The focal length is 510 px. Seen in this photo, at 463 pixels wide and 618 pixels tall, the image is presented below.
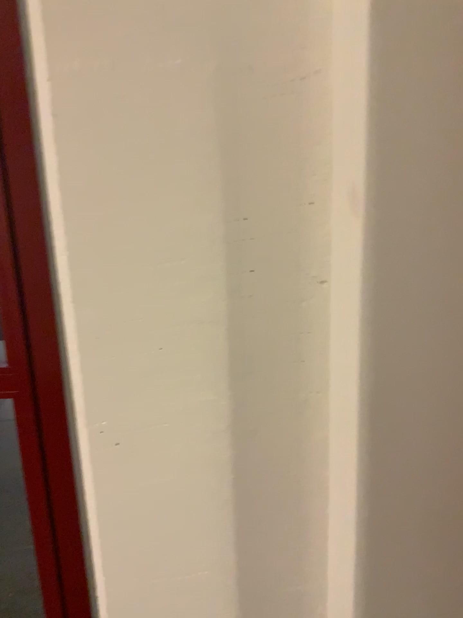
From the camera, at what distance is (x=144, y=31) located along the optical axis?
67cm

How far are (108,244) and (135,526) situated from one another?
0.46 meters

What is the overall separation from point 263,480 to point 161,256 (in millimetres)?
413

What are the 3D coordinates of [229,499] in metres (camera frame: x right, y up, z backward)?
(0.00, -0.33, -0.86)

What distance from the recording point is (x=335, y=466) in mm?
820

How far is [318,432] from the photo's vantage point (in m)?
0.86

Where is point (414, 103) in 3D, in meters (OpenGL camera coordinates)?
(0.23, 0.25, -0.65)

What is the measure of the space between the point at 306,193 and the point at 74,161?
0.33m

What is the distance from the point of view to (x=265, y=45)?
70cm

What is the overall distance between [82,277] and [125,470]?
1.03ft

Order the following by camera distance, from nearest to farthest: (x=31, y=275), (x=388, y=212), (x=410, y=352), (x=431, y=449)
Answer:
1. (x=388, y=212)
2. (x=410, y=352)
3. (x=431, y=449)
4. (x=31, y=275)

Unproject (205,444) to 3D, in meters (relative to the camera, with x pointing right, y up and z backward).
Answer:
(-0.04, -0.23, -0.82)

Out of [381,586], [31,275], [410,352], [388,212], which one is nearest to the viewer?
[388,212]

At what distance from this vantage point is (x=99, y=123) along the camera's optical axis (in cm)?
69

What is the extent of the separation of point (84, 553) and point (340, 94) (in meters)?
1.25

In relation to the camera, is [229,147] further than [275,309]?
No

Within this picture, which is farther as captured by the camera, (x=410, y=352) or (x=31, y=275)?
(x=31, y=275)

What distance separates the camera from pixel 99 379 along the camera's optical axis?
0.77 metres

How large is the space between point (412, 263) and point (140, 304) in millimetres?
390

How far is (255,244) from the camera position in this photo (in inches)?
30.0

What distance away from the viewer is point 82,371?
763 millimetres

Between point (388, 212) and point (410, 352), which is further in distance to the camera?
point (410, 352)

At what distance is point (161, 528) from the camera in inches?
33.3
